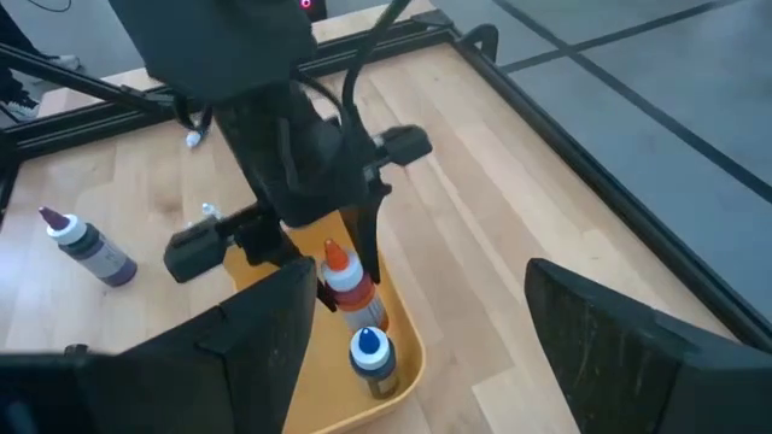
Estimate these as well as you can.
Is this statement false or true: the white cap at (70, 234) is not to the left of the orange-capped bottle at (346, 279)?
false
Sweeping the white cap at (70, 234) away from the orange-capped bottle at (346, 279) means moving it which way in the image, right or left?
left
